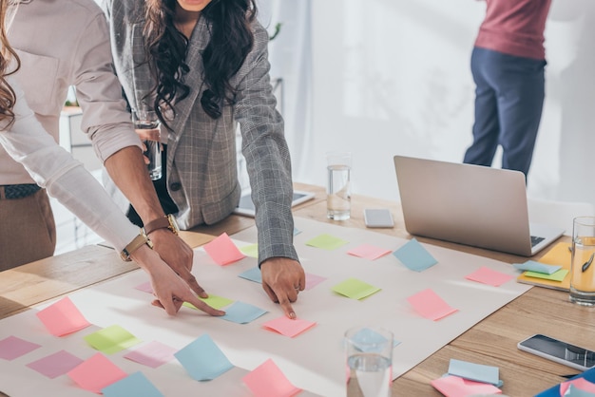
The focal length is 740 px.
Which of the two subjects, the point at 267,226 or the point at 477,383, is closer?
the point at 477,383

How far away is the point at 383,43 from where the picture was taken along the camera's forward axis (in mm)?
4289

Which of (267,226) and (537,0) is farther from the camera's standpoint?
(537,0)

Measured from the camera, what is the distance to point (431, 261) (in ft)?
5.63

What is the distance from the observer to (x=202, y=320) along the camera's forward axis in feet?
4.70

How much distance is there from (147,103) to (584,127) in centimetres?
242

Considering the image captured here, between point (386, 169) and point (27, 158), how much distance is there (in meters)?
3.07

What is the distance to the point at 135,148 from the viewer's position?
5.99 ft

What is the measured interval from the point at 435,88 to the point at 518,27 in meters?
0.83

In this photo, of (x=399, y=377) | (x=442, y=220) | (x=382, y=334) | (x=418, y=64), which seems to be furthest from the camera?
(x=418, y=64)

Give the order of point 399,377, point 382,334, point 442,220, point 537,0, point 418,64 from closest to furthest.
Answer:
point 382,334, point 399,377, point 442,220, point 537,0, point 418,64

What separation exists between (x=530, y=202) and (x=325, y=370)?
1193 millimetres

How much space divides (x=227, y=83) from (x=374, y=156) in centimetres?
262

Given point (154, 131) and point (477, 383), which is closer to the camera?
point (477, 383)

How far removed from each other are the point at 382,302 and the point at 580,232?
426mm

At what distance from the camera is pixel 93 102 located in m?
1.85

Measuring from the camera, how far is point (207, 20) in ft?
6.37

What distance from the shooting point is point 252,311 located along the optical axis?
1465 mm

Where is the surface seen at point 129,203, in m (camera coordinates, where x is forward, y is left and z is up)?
(2.01, 0.45, -0.01)

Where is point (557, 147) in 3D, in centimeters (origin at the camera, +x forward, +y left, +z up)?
(371, -130, 25)

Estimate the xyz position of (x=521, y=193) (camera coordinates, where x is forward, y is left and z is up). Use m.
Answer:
(1.68, -0.51, 0.01)

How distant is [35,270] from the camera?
168cm

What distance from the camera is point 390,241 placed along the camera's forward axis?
1.88 metres
